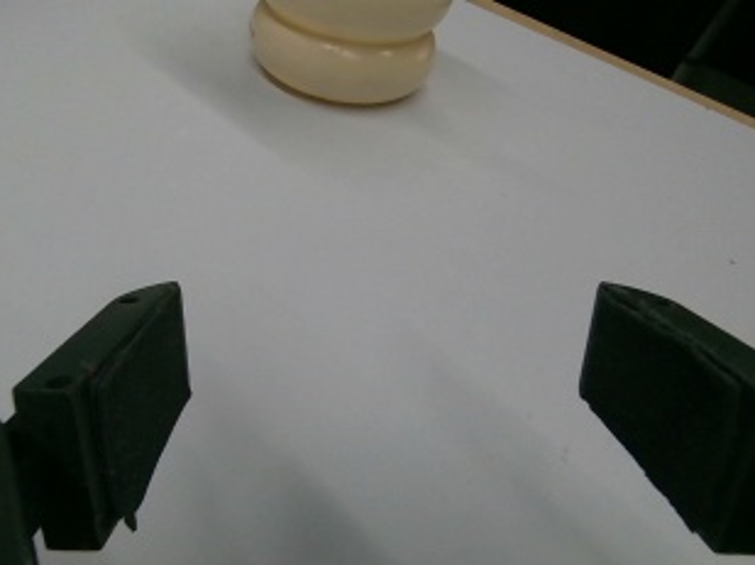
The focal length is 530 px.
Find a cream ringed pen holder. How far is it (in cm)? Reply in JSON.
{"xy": [345, 50], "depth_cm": 25.4}
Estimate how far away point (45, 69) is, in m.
0.260
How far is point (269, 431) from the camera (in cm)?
14.7
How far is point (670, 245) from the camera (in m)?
0.238
